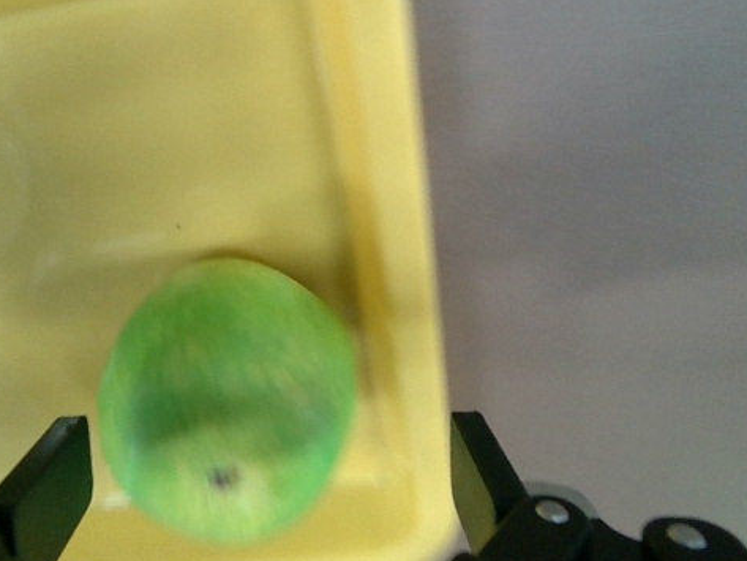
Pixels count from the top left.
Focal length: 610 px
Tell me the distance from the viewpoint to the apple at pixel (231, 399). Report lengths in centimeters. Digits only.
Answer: 16.6
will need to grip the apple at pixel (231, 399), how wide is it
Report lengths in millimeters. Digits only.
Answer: 74
